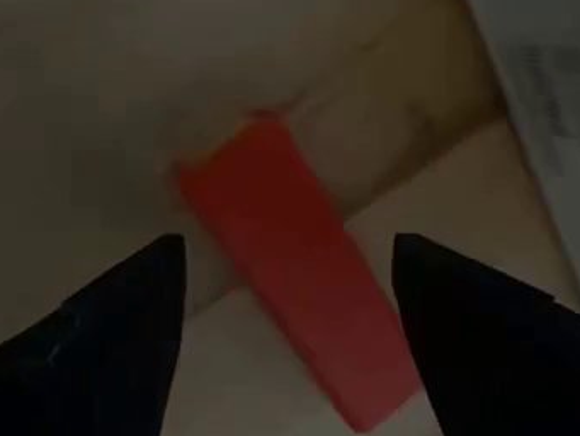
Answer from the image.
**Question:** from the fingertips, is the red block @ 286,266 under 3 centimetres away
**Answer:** yes

